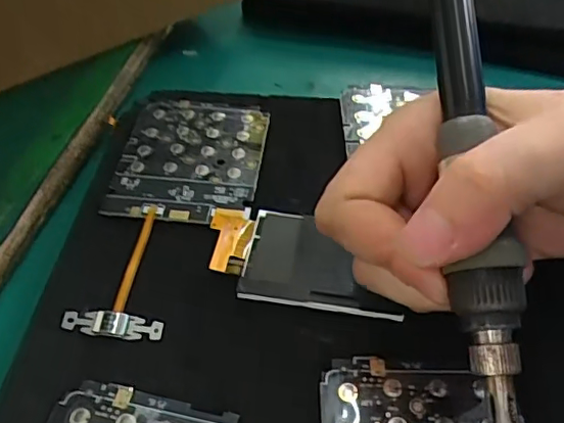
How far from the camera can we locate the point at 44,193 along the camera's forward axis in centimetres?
26.6

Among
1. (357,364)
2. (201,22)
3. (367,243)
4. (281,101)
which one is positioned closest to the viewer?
(367,243)

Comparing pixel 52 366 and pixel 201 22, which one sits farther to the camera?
pixel 201 22

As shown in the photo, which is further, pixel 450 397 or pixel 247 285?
pixel 247 285

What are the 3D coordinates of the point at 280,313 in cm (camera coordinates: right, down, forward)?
(-0.1, 3.7, 21.2)

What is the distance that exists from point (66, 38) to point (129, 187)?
0.346 meters

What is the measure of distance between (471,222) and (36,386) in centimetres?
14.6

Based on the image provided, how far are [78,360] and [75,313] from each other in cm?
1.8

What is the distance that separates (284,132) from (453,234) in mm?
145

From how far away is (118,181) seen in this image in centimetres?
25.4

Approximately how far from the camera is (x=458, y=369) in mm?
189

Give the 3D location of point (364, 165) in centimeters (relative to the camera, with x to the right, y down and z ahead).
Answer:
(2.5, -1.4, 17.6)

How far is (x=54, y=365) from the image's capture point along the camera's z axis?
7.70 inches

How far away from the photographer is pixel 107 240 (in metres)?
0.232

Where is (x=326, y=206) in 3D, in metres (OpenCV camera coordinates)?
(0.013, -0.001, 0.175)

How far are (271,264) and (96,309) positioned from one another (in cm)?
6.5

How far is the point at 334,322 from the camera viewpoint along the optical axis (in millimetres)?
210

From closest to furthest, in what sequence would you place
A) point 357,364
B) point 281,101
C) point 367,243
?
point 367,243, point 357,364, point 281,101

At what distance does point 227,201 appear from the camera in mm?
245

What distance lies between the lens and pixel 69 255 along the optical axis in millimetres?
231

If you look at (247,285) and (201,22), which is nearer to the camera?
(247,285)

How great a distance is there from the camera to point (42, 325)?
0.208m
